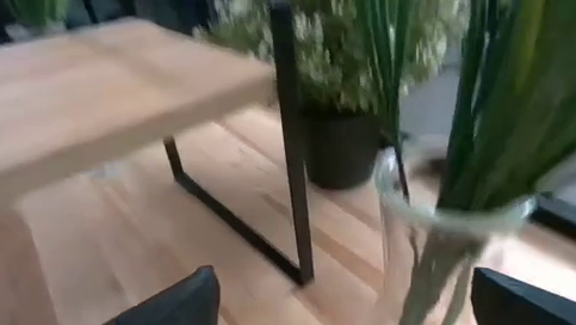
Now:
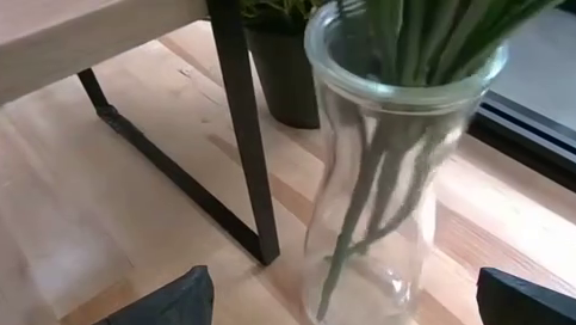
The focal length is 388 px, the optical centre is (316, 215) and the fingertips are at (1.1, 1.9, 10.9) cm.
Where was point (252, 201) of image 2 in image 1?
[297, 244]
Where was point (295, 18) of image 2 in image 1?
[332, 107]
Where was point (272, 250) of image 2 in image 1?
[308, 275]
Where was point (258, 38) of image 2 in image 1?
[304, 122]
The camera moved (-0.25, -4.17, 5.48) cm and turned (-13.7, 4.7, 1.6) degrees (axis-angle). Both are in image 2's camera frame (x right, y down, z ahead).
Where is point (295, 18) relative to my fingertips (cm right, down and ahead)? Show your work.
Match in image 1: (332, 107)
Lens distortion: small
Corrected for the turn = (332, 107) rotated by (13.7, -4.7, -1.6) degrees = (295, -2)
Parallax in y = -2 - 18 = -20 px
Pixels from centre = -2 - 215 = -217 px
Depth = (focal length * move down - pixels from centre * move ahead) / parallax = (388 * (-4.17) - (-217) * 5.48) / (-20) = (-1617.96 - (-1189.16)) / (-20) = -428.8 / (-20) = 21.4 cm
Right of the camera = (x - centre x) * depth / focal length = (295 - 316) * 21.4 / 388 = -1.2 cm
Down from the camera = (y - centre y) * depth / focal length = (18 - 215) * 21.4 / 388 = -10.9 cm
Offset = (right, down, depth) - fingertips = (-1.2, -10.9, 21.4) - (1.1, 1.9, 10.9) = (-2.3, -12.8, 10.5) cm
Between the fingers? no
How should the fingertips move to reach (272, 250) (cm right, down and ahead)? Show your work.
Match in image 1: (308, 275)
Lens distortion: small
Corrected for the turn = (308, 275) rotated by (13.7, -4.7, -1.6) degrees = (276, 182)
Parallax in y = 182 - 250 = -68 px
Pixels from centre = 182 - 215 = -33 px
Depth = (focal length * move down - pixels from centre * move ahead) / parallax = (388 * (-4.17) - (-33) * 5.48) / (-68) = (-1617.96 - (-180.84)) / (-68) = -1437.12 / (-68) = 21.1 cm
Right of the camera = (x - centre x) * depth / focal length = (272 - 316) * 21.1 / 388 = -2.4 cm
Down from the camera = (y - centre y) * depth / focal length = (250 - 215) * 21.1 / 388 = 1.9 cm
Offset = (right, down, depth) - fingertips = (-2.4, 1.9, 21.1) - (1.1, 1.9, 10.9) = (-3.5, 0.0, 10.2) cm
Between the fingers? no
